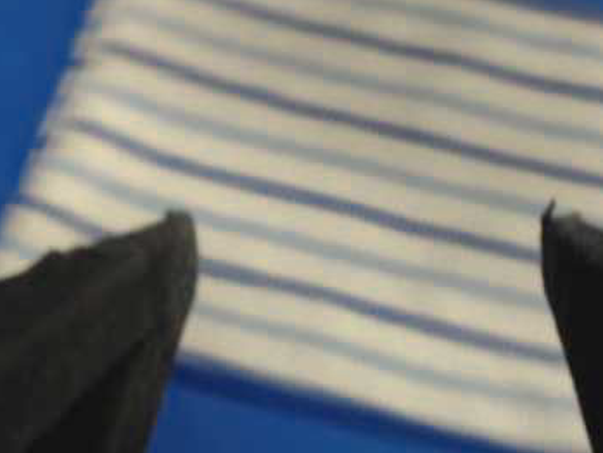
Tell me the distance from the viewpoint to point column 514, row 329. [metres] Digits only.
0.269
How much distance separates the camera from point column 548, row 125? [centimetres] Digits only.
29.5
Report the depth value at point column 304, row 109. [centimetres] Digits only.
29.9
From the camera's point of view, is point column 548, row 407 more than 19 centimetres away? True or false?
true
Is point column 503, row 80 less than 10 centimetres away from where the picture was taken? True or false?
false
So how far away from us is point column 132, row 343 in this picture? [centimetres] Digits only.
13.8
